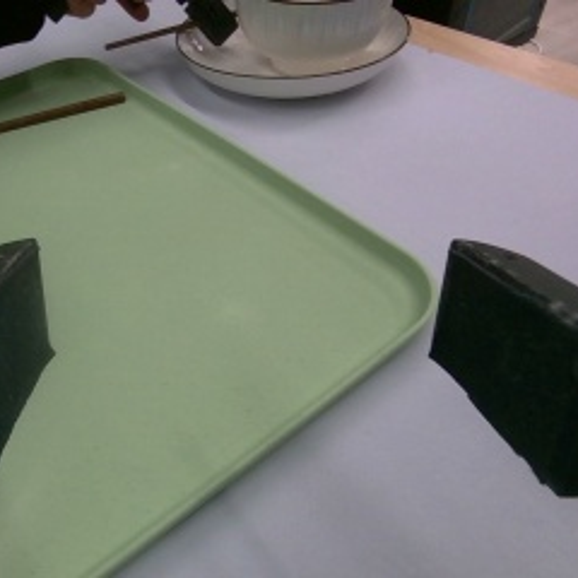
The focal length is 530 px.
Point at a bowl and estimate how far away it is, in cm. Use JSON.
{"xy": [304, 32], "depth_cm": 39.2}
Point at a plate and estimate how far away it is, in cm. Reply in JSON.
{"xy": [266, 78], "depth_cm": 35.9}
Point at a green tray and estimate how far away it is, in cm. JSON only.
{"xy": [234, 302], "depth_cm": 25.3}
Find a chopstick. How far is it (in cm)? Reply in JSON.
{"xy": [114, 99], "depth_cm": 40.0}
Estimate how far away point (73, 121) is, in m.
0.389
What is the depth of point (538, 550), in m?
0.169
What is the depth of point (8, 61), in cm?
49.2
